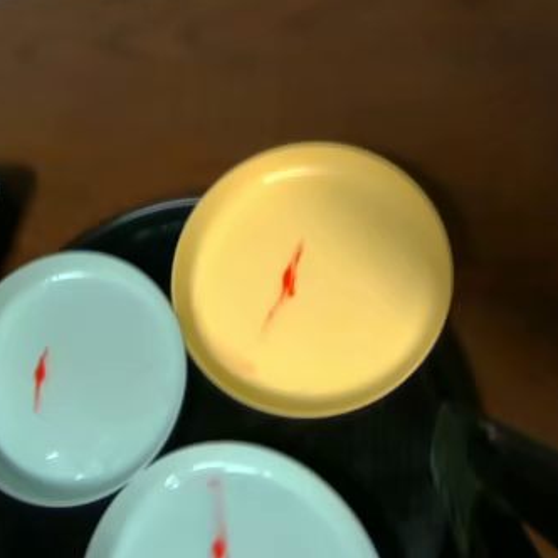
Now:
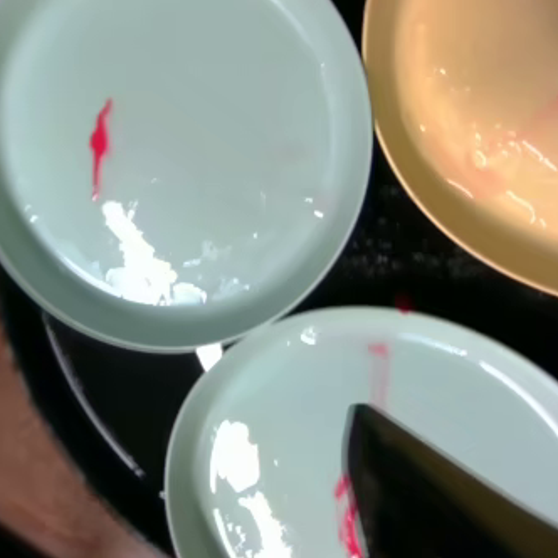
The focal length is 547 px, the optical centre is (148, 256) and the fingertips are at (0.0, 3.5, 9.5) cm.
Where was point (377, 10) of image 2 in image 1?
[178, 283]
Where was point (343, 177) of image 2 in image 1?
[177, 375]
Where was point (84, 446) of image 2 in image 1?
out of view
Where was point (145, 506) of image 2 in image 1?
out of view
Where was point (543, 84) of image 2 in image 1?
[259, 316]
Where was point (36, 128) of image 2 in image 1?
[1, 369]
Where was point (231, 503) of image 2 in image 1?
out of view
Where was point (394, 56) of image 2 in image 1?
[191, 308]
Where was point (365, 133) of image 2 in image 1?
[182, 349]
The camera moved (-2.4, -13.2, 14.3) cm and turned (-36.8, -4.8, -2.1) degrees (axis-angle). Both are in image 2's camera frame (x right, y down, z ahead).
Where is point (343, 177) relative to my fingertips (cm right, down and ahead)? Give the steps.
Same point in image 1: (177, 375)
Lens distortion: small
Corrected for the turn = (177, 375) rotated by (36.8, 4.8, 2.1) degrees = (231, 8)
Disparity in y = 8 − 177 = -169 px
Pixels from centre = 8 − 256 = -248 px
Depth = (focal length × move down − pixels from centre × move ahead) / disparity = (547 × (-13.2) − (-248) × 14.3) / (-169) = (-7220.4 − (-3546.4)) / (-169) = -3674 / (-169) = 21.7 cm
Right of the camera = (x − centre x) × depth / focal length = (343 − 148) × 21.7 / 547 = 7.7 cm
Down from the camera = (y − centre y) × depth / focal length = (177 − 256) × 21.7 / 547 = -3.1 cm
Offset = (right, down, depth) − fingertips = (7.7, -3.1, 21.7) − (0.0, 3.5, 9.5) = (7.7, -6.6, 12.2) cm
Would closing now pinch that exact spot? no
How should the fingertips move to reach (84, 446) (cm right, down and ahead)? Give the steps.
Same point in image 1: out of view, so can't triangulate
Depth by eye ≈ 30.4 cm
Right of the camera = (x − centre x) × depth / focal length = (84 − 148) × 30.4 / 547 = -3.6 cm
Down from the camera = (y − centre y) × depth / focal length = (446 − 256) × 30.4 / 547 = 10.6 cm
Offset = (right, down, depth) − fingertips = (-3.6, 10.6, 30.4) − (0.0, 3.5, 9.5) = (-3.6, 7.1, 20.9) cm
Would closing now pinch that exact spot? no
